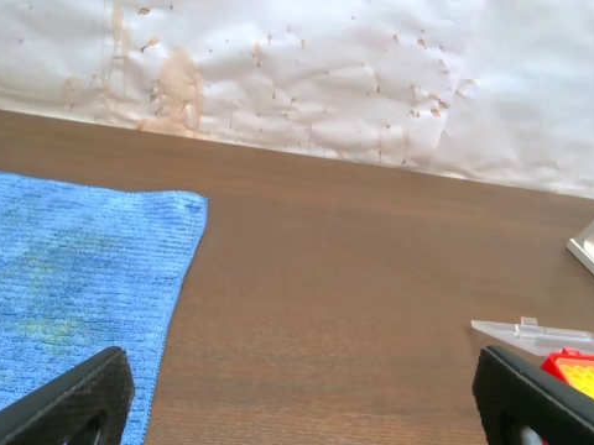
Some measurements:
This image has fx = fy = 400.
Q: How much space is there between your fingertips and the blue cloth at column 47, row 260, in centimetres? Number only.
A: 30.7
